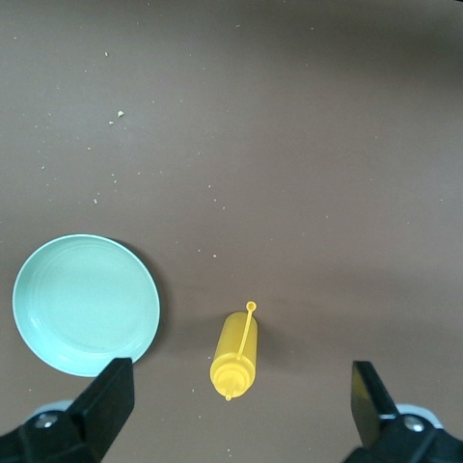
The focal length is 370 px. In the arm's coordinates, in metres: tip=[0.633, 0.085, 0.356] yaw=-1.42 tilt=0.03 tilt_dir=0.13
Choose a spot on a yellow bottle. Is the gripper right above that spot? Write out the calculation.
Yellow bottle: pixel (232, 368)
Spot straight below the gripper: (260, 254)
Error right in the image ≈ -0.027 m
Error up in the image ≈ -0.096 m
Image right, in the arm's axes = (cos(yaw), sin(yaw)) = (cos(-1.42), sin(-1.42)) = (0.150, -0.989)
Image up, in the arm's axes = (-sin(yaw), cos(yaw)) = (0.989, 0.150)
Move = error right · image right + error up · image up = -0.027 · (0.150, -0.989) + (-0.096) · (0.989, 0.150) = (-0.099, 0.012) m
Goal = tip + move = (0.633, 0.085) + (-0.099, 0.012) = (0.534, 0.097) m
Length of the move = √((-0.099)² + 0.012²) = 0.100 m
Lined up (within 0.02 m)? 0.100 ≥ 0.02, so no
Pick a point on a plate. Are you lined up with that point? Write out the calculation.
Plate: pixel (85, 293)
Spot straight below the gripper: (260, 254)
Error right in the image ≈ -0.246 m
Error up in the image ≈ -0.052 m
Image right, in the arm's axes = (cos(yaw), sin(yaw)) = (cos(-1.42), sin(-1.42)) = (0.150, -0.989)
Image up, in the arm's axes = (-sin(yaw), cos(yaw)) = (0.989, 0.150)
Move = error right · image right + error up · image up = -0.246 · (0.150, -0.989) + (-0.052) · (0.989, 0.150) = (-0.088, 0.235) m
Goal = tip + move = (0.633, 0.085) + (-0.088, 0.235) = (0.545, 0.320) m
Length of the move = √((-0.088)² + 0.235²) = 0.251 m
Lined up (within 0.02 m)? 0.251 ≥ 0.02, so no
